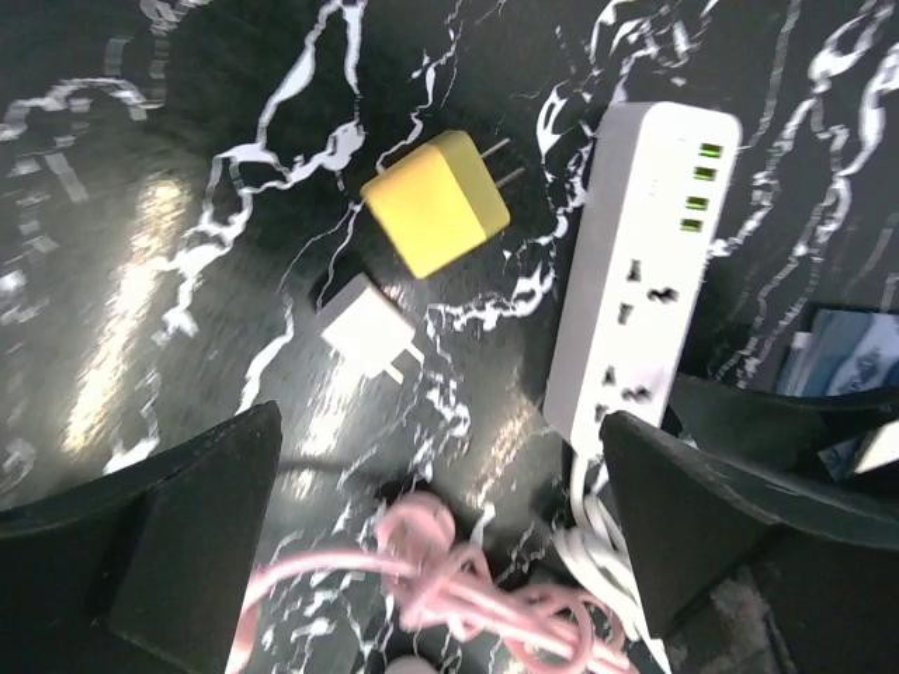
Which way would you flick the white socket strip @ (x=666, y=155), left or right from the camera's view, to shrink its gap to the white plug @ (x=360, y=323)? Left.
If the white socket strip must leave the photo by the nearest side, which way does it travel, right or left? Right.
